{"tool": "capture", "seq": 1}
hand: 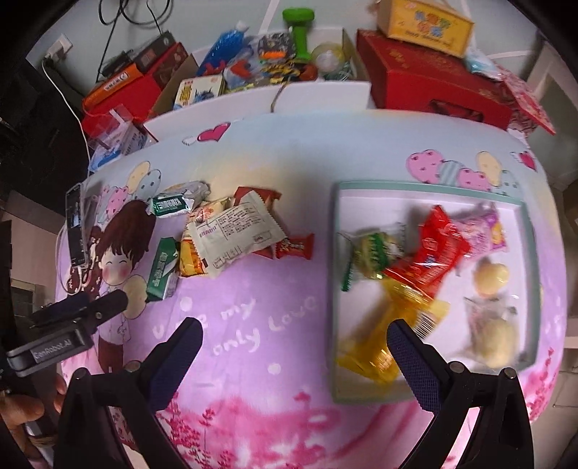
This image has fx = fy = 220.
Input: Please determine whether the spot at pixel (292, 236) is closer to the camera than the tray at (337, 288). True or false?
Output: False.
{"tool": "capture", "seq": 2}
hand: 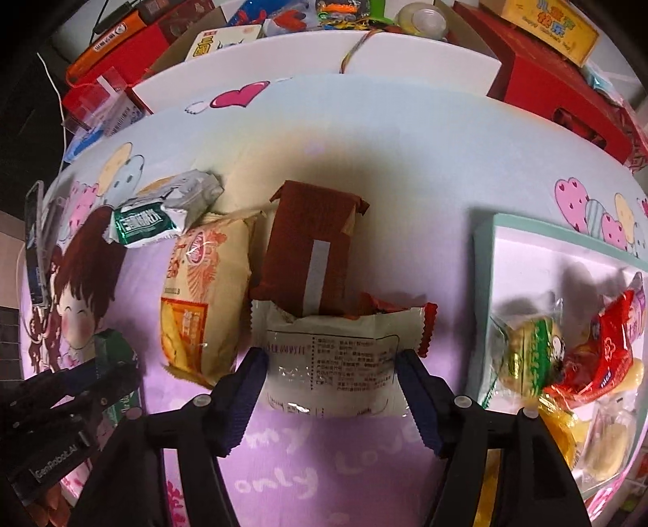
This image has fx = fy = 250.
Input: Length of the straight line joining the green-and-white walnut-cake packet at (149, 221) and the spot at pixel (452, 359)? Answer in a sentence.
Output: The green-and-white walnut-cake packet at (149, 221) and the spot at pixel (452, 359) are 18.5 cm apart.
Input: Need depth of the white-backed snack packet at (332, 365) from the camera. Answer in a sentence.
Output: The white-backed snack packet at (332, 365) sits 11.2 cm from the camera.
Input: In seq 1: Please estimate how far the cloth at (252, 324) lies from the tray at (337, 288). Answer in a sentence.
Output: Measured in 3D, the distance from the cloth at (252, 324) to the tray at (337, 288) is 9.8 cm.
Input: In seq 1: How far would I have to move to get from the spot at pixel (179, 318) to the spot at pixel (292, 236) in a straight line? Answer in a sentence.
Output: The distance of the spot at pixel (179, 318) from the spot at pixel (292, 236) is about 17.0 cm.
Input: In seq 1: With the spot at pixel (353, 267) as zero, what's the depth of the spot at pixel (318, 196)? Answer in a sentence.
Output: Taking the spot at pixel (353, 267) as the reference, the spot at pixel (318, 196) is farther away by 3.9 cm.
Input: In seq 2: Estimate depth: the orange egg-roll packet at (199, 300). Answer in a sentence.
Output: The orange egg-roll packet at (199, 300) is at a depth of 10.7 cm.
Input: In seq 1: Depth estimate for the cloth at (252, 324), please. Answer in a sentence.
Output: The cloth at (252, 324) lies at roughly 22.8 cm from the camera.
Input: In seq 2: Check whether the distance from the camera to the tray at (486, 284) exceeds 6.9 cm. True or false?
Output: True.
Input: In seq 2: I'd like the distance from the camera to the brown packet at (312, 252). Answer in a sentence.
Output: The brown packet at (312, 252) lies at roughly 11.8 cm from the camera.
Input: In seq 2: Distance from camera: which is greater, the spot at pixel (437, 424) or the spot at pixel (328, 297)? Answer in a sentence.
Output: Ranking the spot at pixel (437, 424) and the spot at pixel (328, 297) by depth, the farther comes out as the spot at pixel (328, 297).
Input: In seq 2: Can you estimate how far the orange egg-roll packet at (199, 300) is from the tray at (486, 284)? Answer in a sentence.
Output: The distance separating the tray at (486, 284) and the orange egg-roll packet at (199, 300) is roughly 14.5 cm.
